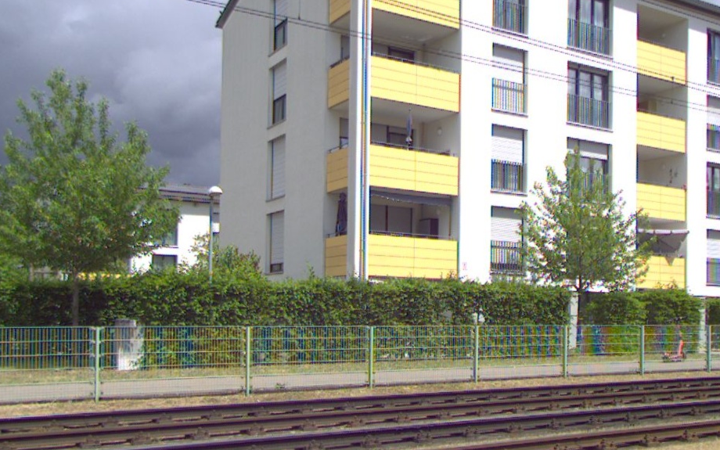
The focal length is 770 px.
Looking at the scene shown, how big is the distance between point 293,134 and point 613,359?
44.5 ft

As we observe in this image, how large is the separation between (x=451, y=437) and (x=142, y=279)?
33.8 ft

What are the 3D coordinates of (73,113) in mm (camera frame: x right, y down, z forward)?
(-6191, -2294, 16751)

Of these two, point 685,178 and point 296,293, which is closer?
point 296,293

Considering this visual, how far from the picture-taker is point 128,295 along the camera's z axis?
20304 mm

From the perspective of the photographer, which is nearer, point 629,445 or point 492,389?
point 629,445

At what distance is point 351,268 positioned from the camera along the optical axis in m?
23.9

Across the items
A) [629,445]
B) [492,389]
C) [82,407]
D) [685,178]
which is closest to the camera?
[629,445]

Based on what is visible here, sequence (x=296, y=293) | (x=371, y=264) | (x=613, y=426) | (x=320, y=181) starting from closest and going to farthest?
(x=613, y=426) < (x=296, y=293) < (x=371, y=264) < (x=320, y=181)

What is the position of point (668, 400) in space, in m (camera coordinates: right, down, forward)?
(4.82, 2.64, 11.97)

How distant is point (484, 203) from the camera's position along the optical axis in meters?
26.8

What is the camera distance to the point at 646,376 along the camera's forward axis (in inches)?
640

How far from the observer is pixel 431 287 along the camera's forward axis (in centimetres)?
2147

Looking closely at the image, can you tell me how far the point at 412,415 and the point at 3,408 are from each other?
5.77 meters

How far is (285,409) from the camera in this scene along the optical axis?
397 inches

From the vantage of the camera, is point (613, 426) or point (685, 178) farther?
point (685, 178)

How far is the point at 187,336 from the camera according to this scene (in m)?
17.9

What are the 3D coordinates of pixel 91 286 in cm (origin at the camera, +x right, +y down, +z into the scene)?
(-701, 154, 1983)

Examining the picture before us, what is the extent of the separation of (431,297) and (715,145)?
18.6m

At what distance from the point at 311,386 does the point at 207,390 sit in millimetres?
1868

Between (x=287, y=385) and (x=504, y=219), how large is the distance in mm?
15772

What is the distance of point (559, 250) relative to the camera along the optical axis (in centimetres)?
2591

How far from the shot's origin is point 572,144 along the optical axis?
25.3 meters
